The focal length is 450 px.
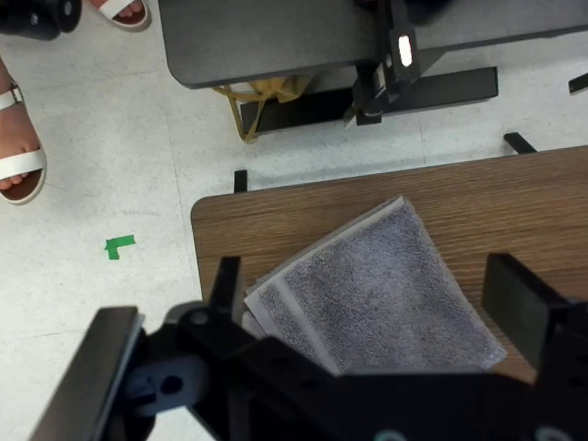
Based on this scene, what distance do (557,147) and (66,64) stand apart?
117.6cm

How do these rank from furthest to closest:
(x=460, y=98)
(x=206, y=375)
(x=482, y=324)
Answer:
(x=460, y=98) > (x=482, y=324) > (x=206, y=375)

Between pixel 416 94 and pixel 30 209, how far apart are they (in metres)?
0.969

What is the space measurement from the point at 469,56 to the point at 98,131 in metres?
0.897

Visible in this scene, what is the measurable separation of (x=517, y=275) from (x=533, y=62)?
3.611ft

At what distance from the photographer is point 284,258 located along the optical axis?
41.3cm

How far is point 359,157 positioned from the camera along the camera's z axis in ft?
3.514

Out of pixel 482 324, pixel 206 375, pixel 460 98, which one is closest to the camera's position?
pixel 206 375

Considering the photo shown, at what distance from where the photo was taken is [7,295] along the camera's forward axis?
3.686 ft

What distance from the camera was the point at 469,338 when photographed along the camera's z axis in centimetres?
37.8

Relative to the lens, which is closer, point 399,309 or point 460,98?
point 399,309

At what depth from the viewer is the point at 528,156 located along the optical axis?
0.397m

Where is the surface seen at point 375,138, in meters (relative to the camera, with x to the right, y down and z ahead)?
(0.193, -0.194, 1.067)

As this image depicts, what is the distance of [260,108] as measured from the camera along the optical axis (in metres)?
1.039

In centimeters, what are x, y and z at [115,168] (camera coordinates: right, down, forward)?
(-43.5, -12.8, 109.3)

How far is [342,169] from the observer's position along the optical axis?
107.5 centimetres

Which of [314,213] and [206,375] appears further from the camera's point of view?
[314,213]

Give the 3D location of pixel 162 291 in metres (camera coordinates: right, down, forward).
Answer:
(-0.328, 0.176, 1.114)

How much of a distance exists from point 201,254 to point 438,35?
0.268 meters

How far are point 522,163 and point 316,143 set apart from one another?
0.704 metres

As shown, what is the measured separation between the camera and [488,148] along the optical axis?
1.056 meters

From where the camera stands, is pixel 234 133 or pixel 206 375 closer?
pixel 206 375

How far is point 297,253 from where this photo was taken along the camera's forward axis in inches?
15.96
